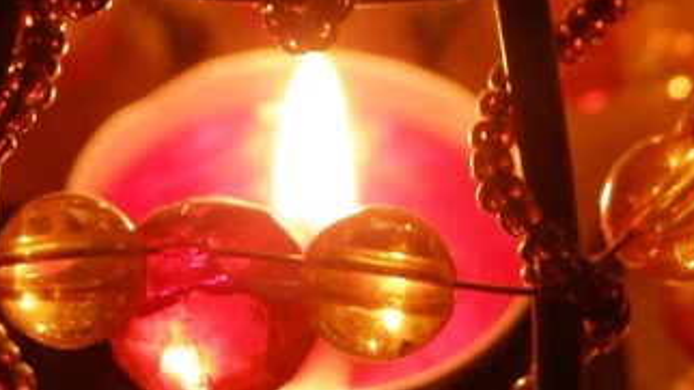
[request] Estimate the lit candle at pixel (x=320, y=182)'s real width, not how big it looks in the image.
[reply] To fit around the lit candle at pixel (x=320, y=182), the fingers should spread 0.04 m.
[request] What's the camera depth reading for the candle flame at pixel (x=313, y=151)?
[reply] In this image, the depth of the candle flame at pixel (x=313, y=151) is roughly 0.23 m.
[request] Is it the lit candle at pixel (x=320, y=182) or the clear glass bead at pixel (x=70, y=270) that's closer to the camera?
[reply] Of the two, the lit candle at pixel (x=320, y=182) and the clear glass bead at pixel (x=70, y=270), the one nearest the camera is the clear glass bead.
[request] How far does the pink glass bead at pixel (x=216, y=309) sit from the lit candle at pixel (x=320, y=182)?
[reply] Measured in 3D, the distance from the lit candle at pixel (x=320, y=182) to the pink glass bead at pixel (x=216, y=309) is 0.03 m.
